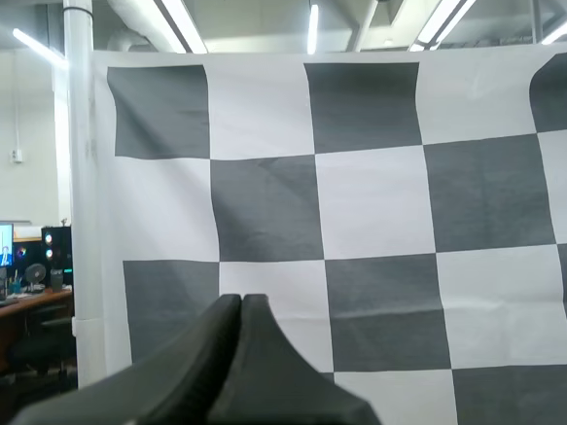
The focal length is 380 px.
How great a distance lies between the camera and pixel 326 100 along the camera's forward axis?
1.870ft

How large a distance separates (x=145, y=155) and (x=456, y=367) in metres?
0.534

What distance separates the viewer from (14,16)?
10.875 ft

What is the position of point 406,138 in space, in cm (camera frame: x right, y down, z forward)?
(17.8, -10.8, 54.9)

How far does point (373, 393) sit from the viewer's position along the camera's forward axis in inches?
19.92

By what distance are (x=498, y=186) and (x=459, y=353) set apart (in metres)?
0.235

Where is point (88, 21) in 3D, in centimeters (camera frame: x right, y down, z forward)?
(-30.2, -29.6, 58.2)

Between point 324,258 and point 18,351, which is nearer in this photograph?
point 324,258

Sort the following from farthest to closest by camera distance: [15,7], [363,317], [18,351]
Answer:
[15,7] → [18,351] → [363,317]

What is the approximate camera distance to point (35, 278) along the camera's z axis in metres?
3.564

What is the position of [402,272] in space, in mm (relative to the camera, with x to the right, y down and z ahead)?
(166, 84, 528)

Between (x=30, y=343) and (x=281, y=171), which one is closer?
(x=281, y=171)

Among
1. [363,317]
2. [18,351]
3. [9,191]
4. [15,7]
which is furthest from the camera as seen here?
[9,191]

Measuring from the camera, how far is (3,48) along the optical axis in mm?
4024

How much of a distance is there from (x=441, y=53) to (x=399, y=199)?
0.229m

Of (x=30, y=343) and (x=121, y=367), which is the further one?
(x=30, y=343)

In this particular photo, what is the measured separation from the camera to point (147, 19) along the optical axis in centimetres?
290.1

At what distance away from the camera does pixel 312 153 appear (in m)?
0.561

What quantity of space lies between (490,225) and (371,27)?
12.204 ft

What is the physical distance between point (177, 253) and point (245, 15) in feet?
11.631

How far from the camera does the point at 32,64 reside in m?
4.067

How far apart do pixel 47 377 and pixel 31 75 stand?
3112 mm

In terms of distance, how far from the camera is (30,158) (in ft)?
13.223
